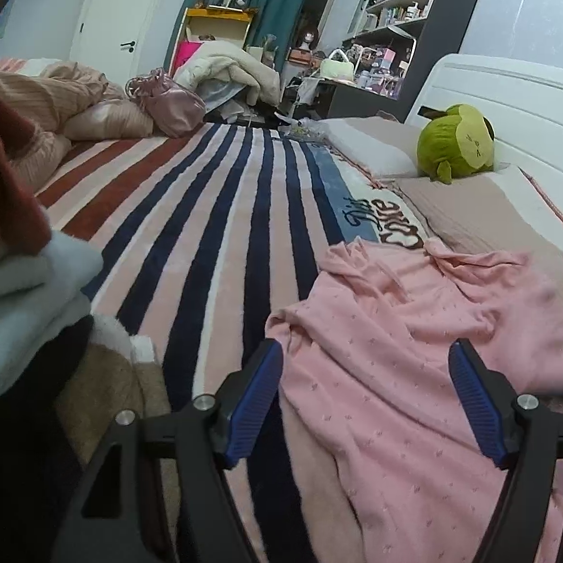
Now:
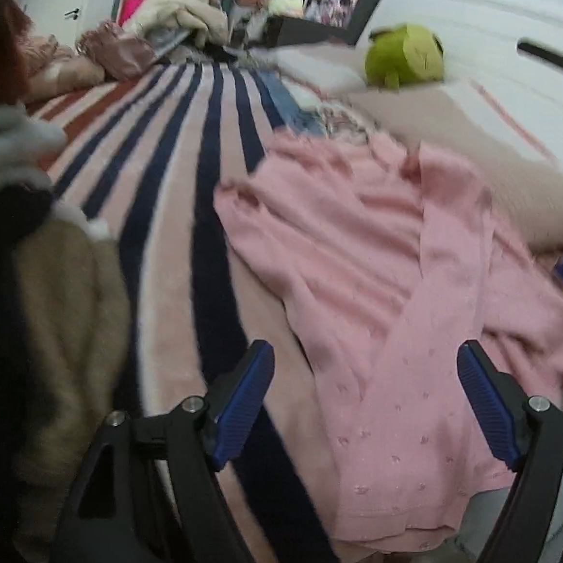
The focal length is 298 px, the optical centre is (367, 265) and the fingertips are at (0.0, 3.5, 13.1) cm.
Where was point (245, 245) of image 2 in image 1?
[298, 397]
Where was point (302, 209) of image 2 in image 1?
[354, 352]
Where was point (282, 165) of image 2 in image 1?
[334, 294]
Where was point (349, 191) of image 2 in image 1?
[402, 324]
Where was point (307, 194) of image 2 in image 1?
[359, 334]
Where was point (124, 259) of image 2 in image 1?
[171, 391]
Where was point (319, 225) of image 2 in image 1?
[370, 370]
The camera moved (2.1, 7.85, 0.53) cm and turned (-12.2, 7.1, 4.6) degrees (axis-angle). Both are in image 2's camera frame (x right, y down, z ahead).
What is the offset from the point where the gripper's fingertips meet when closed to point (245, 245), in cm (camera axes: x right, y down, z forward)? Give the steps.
Same point in image 1: (298, 397)
Lens distortion: too large to triangulate
Estimated depth: about 22.8 cm
Right of the camera: about -9.9 cm
Down from the camera: about -1.6 cm
From the fingertips = (right, down, depth) - fingertips = (-9.9, -1.6, 22.8) - (0.0, 3.5, 13.1) = (-9.9, -5.1, 9.7) cm
Between the fingers? no
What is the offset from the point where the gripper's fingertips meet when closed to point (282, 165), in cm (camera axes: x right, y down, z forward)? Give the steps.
Same point in image 1: (334, 294)
Lens distortion: too large to triangulate
Estimated depth: about 31.0 cm
Right of the camera: about -9.5 cm
Down from the camera: about -11.1 cm
From the fingertips = (right, down, depth) - fingertips = (-9.5, -11.1, 31.0) - (0.0, 3.5, 13.1) = (-9.5, -14.6, 17.9) cm
Between the fingers? no
